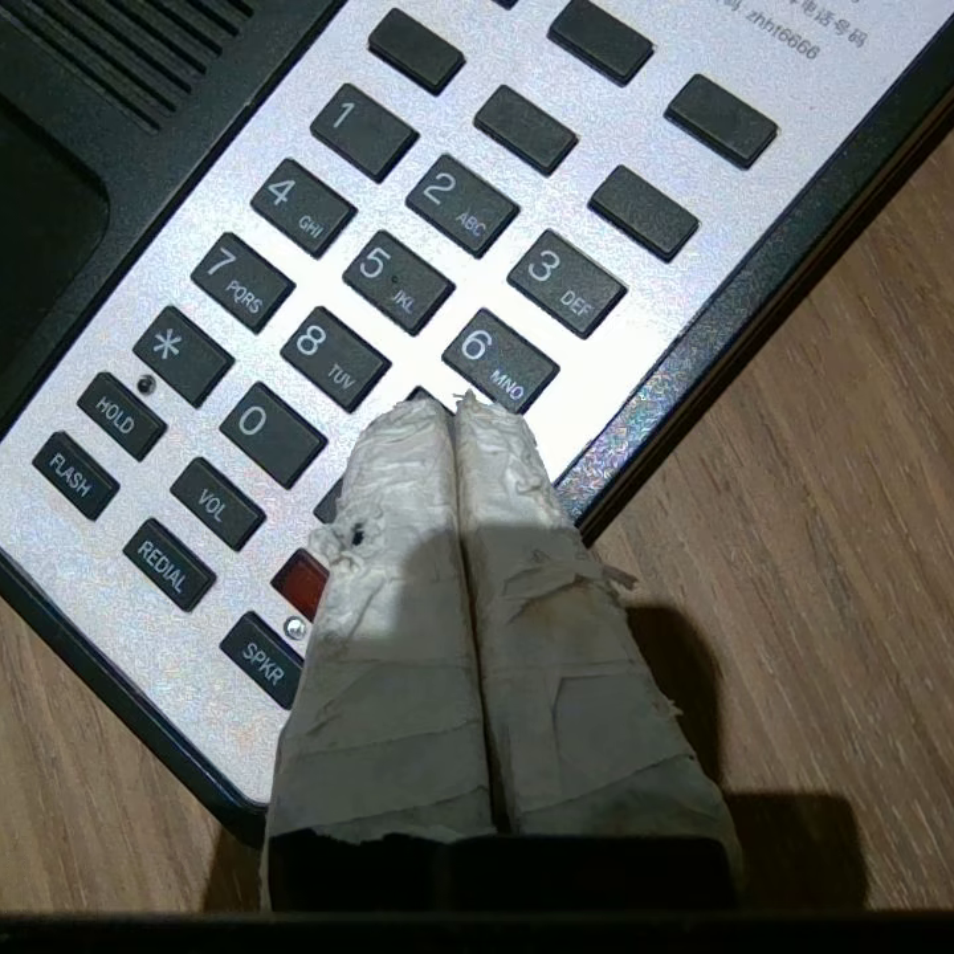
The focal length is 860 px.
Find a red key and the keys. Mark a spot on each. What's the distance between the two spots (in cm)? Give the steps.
Red key: pixel (300, 581), depth ≈ 13.3 cm
Keys: pixel (371, 285), depth ≈ 13.3 cm
Gap in the image plane ≈ 4.7 cm
Depth gap = 13.3 - 13.3 = 0.0 cm
Total distance = sqrt(gap in the image plane^2 + depth gap^2) = sqrt(4.7^2 + 0.0^2) = 4.7 cm
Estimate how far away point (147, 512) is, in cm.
14.0
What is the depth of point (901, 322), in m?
0.164
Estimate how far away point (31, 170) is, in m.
0.157
